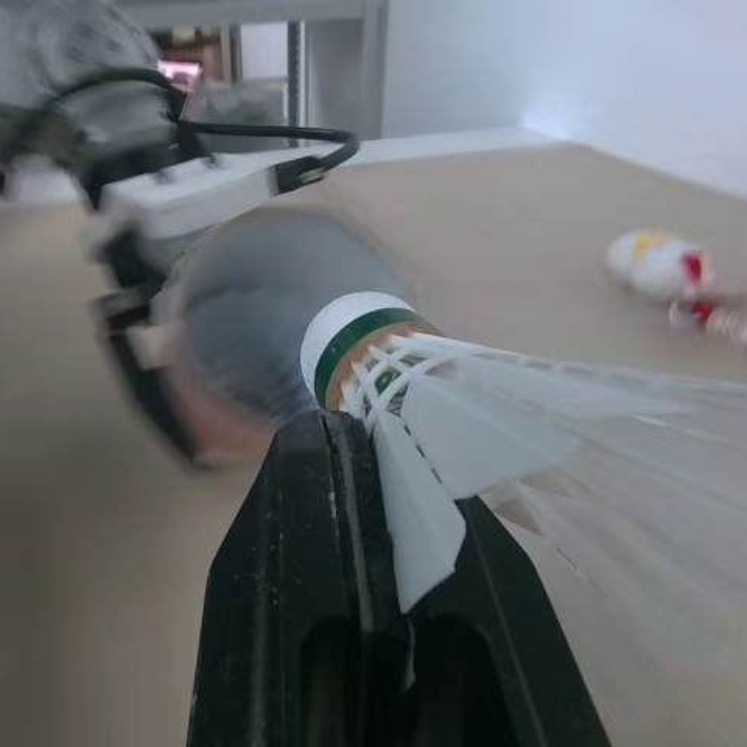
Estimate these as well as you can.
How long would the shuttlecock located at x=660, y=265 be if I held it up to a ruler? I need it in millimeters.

Roughly 69 millimeters

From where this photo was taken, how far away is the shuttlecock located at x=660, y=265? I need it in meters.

Roughly 0.401 meters

